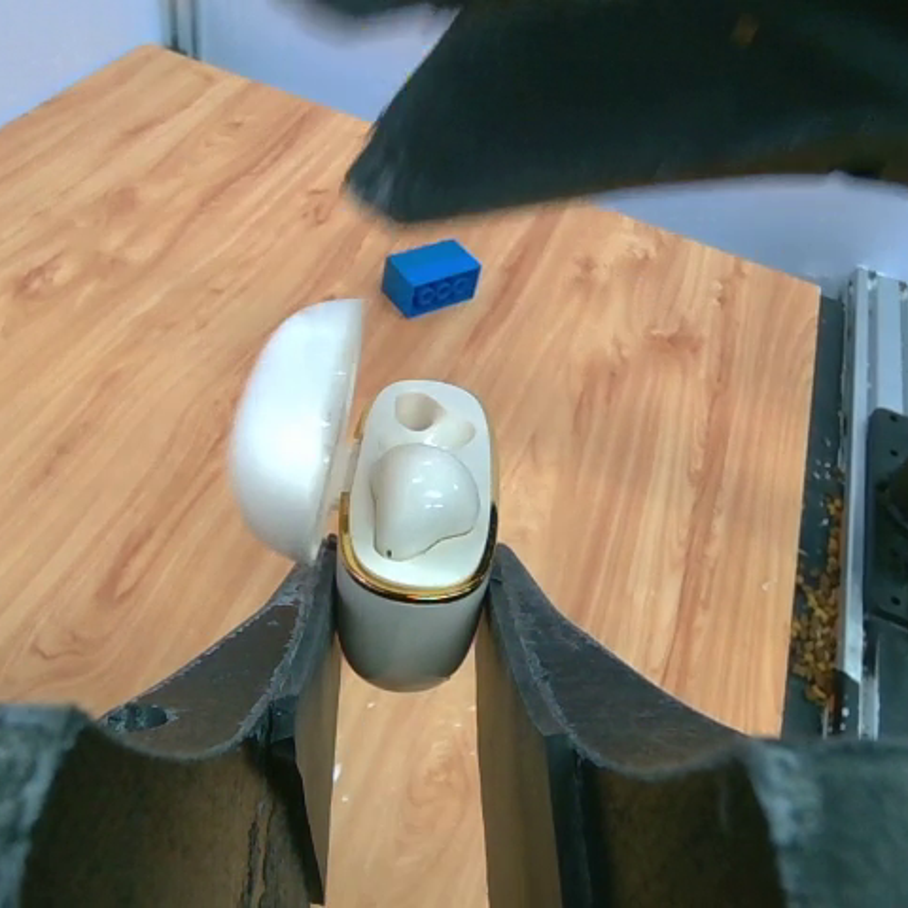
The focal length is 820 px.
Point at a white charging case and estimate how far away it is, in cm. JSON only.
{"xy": [297, 468], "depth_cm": 10.2}
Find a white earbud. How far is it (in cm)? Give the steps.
Location: (426, 490)
Endpoints: (422, 446), (429, 550)
Size in pixels = √((429 - 422)² + (550 - 446)²) = 104 px
Real size ≈ 1.5 cm
Depth = focal length · real size / size in pixels = 820 · 1.5 / 104 = 11.8 cm
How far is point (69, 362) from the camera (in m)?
0.533
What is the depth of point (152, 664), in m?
0.412
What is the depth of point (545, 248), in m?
0.711
